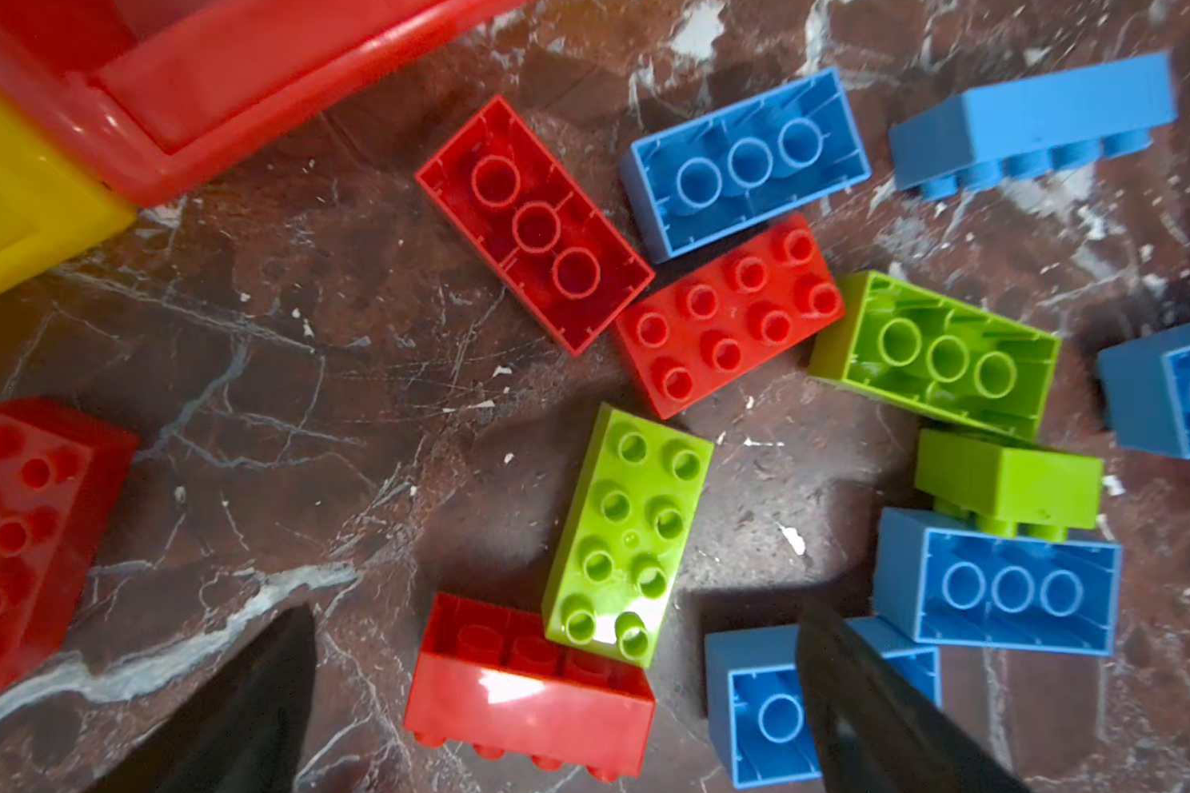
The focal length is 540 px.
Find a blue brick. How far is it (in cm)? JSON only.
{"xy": [747, 162], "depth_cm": 15.9}
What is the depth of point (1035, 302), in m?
0.186
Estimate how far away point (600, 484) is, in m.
0.153
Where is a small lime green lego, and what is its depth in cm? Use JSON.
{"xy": [998, 482], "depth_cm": 15.2}
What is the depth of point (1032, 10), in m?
0.185
